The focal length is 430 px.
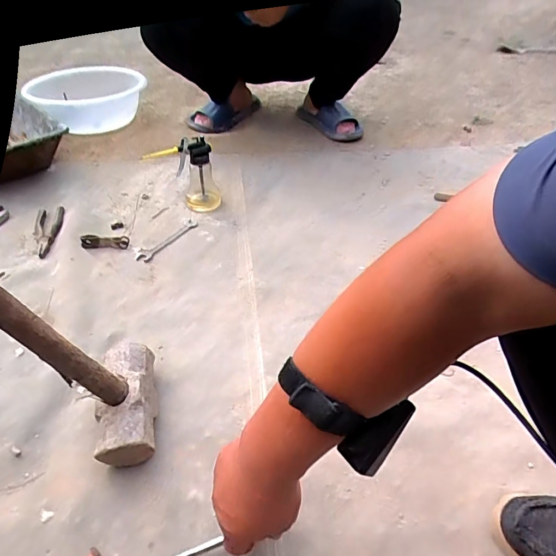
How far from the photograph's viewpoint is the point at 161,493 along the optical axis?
508mm

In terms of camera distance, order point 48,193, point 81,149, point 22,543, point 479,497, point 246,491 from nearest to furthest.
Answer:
point 246,491 → point 22,543 → point 479,497 → point 48,193 → point 81,149

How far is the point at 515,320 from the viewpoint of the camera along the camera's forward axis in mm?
239

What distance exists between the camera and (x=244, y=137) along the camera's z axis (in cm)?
127.5

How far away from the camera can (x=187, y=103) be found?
141.8cm

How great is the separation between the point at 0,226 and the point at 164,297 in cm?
42.2

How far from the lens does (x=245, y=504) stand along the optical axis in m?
0.358

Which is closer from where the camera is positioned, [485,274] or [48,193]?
[485,274]

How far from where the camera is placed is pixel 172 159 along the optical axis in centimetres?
113.7

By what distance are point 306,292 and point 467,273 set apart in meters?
0.542

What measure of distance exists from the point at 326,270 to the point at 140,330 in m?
0.348

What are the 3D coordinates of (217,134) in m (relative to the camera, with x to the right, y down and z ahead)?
(-0.181, -0.431, 1.296)

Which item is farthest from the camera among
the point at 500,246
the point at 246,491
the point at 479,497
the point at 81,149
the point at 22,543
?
the point at 81,149

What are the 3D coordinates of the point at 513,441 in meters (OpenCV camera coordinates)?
(0.310, 0.215, 0.567)

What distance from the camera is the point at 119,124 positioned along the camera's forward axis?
4.293ft

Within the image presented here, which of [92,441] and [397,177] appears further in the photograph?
[397,177]

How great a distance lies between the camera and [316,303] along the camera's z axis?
2.464ft

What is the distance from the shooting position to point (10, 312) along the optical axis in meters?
0.386

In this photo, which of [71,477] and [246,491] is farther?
[71,477]

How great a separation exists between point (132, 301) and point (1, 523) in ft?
1.186

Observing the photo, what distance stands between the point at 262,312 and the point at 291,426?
43.4 cm

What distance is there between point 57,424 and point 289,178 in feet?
2.370

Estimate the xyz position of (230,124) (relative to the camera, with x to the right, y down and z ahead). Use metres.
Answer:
(-0.150, -0.483, 1.349)
